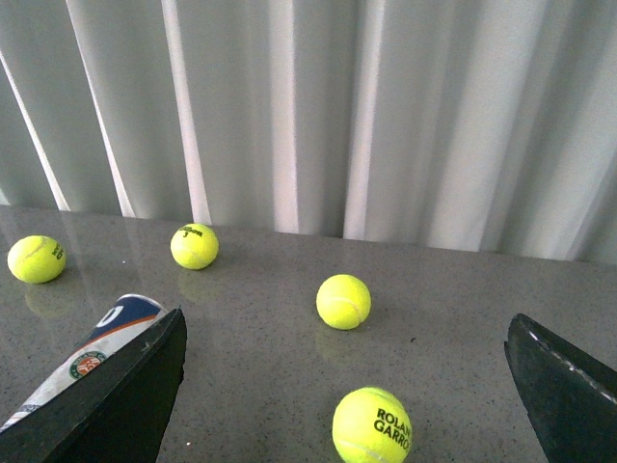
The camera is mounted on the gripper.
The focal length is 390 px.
depth of the spot at (432, 39): 52.6 cm.
depth to the spot at (192, 291): 55.0 cm.
the spot at (191, 216) or the spot at (181, 432) farther away: The spot at (191, 216).
depth to the spot at (543, 44): 51.2 cm.
estimated depth of the spot at (543, 55): 51.9 cm.
measured depth of the spot at (22, 114): 64.4 cm.
